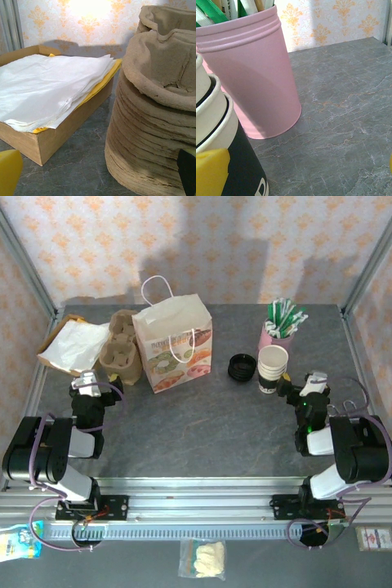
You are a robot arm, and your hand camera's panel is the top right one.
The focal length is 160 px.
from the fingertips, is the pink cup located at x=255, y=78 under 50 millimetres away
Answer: Nope.
